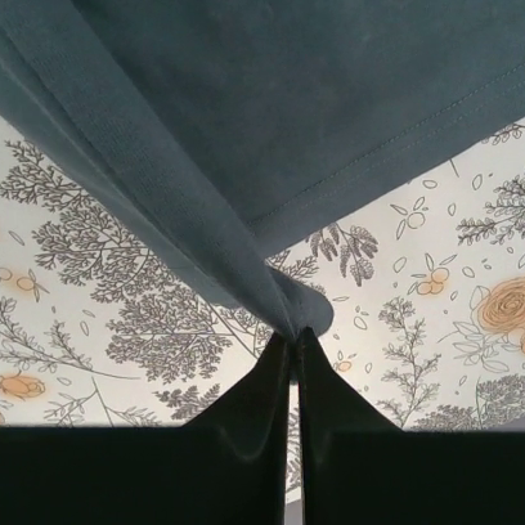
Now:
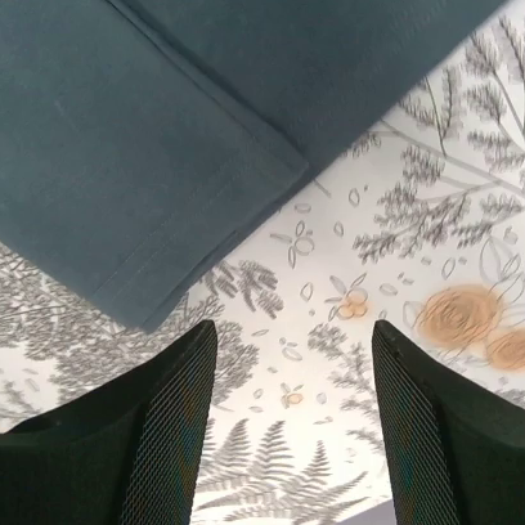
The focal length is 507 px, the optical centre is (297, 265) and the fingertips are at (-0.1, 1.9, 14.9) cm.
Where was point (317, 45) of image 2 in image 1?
[510, 32]
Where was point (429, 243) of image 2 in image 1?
[519, 235]
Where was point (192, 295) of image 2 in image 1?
[292, 253]
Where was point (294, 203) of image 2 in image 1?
[423, 179]
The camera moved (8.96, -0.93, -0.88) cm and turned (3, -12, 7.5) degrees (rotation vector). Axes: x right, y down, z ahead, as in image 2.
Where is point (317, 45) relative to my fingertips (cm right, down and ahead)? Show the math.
Same point in image 1: (510, 32)
Lens distortion: small
Without the rotation = (510, 32) rotated by (-3, 12, -7.5) degrees = (606, 4)
Disparity in x = 606 − 317 = 289 px
Pixels from centre = 606 − 297 = 309 px
Depth = (focal length × move right − pixels from centre × move ahead) ÷ disparity = (507 × 8.96 − 309 × (-0.88)) ÷ 289 = (4542.72 − (-271.92)) ÷ 289 = 4814.64 ÷ 289 = 16.7 cm
Right of the camera = (x − centre x) × depth ÷ focal length = (317 − 297) × 16.7 ÷ 507 = 0.7 cm
Down from the camera = (y − centre y) × depth ÷ focal length = (45 − 265) × 16.7 ÷ 507 = -7.2 cm
Offset = (right, down, depth) − fingertips = (0.7, -7.2, 16.7) − (-0.1, 1.9, 14.9) = (0.8, -9.1, 1.8) cm
Would the fingertips close on that exact spot? no
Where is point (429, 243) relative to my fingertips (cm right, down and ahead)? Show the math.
Same point in image 1: (519, 235)
Lens distortion: small
Without the rotation = (519, 235) rotated by (-3, 12, -7.5) degrees = (654, 220)
Disparity in x = 654 − 429 = 225 px
Pixels from centre = 654 − 297 = 357 px
Depth = (focal length × move right − pixels from centre × move ahead) ÷ disparity = (507 × 8.96 − 357 × (-0.88)) ÷ 225 = (4542.72 − (-314.16)) ÷ 225 = 4856.88 ÷ 225 = 21.6 cm
Right of the camera = (x − centre x) × depth ÷ focal length = (429 − 297) × 21.6 ÷ 507 = 5.6 cm
Down from the camera = (y − centre y) × depth ÷ focal length = (243 − 265) × 21.6 ÷ 507 = -0.9 cm
Offset = (right, down, depth) − fingertips = (5.6, -0.9, 21.6) − (-0.1, 1.9, 14.9) = (5.7, -2.8, 6.7) cm
Would the fingertips close on that exact spot? no
